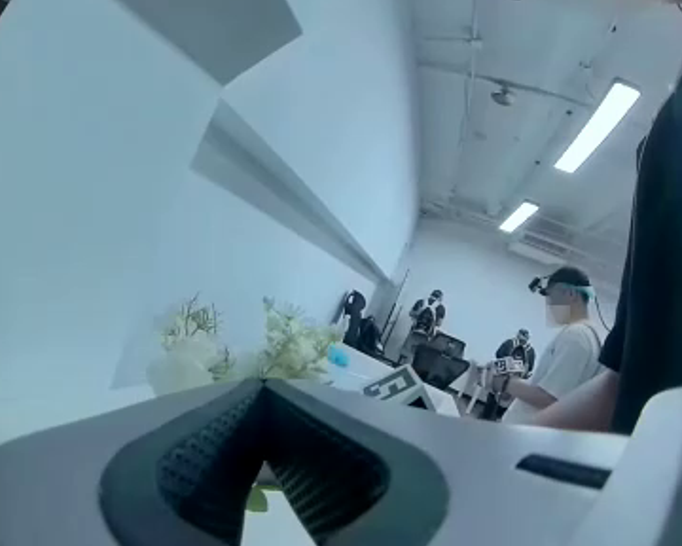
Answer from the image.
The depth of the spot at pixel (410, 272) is 523.3 cm.
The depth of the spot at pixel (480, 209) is 496.6 cm.
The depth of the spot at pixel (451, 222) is 545.3 cm.
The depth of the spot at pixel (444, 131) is 305.5 cm.
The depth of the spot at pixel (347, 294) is 303.3 cm.
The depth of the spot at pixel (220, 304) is 108.8 cm.
